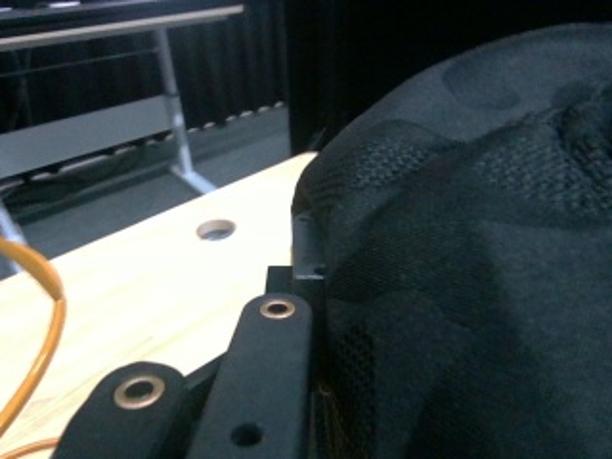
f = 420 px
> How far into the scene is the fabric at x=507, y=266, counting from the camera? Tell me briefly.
The camera depth at the fabric at x=507, y=266 is 0.06 m.
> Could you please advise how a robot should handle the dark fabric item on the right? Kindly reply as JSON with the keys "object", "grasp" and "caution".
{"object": "dark fabric item", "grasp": "pinch a fold of the material gently but firmly", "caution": "move slowly, as it is soft and may change shape or snag on the gripper"}
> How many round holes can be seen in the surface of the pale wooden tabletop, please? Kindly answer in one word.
One
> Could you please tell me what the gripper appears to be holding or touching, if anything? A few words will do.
A dark, soft fabric item
